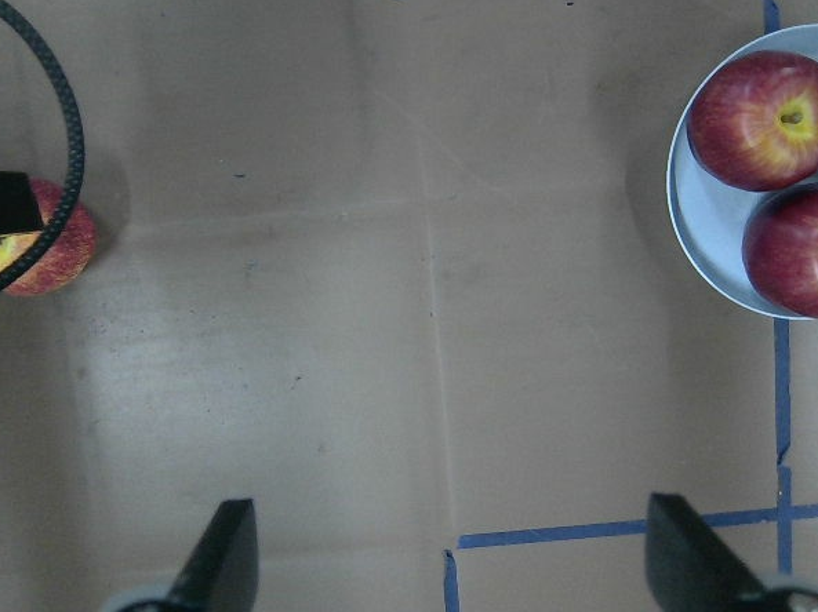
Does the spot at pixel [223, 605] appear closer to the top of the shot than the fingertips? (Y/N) N
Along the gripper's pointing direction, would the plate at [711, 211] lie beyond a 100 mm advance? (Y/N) Y
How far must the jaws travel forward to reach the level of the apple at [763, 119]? 199 mm
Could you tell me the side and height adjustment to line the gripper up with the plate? 186 mm right, 77 mm up
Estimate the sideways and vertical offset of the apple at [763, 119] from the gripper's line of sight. 182 mm right, 126 mm up
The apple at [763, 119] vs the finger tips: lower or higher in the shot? higher
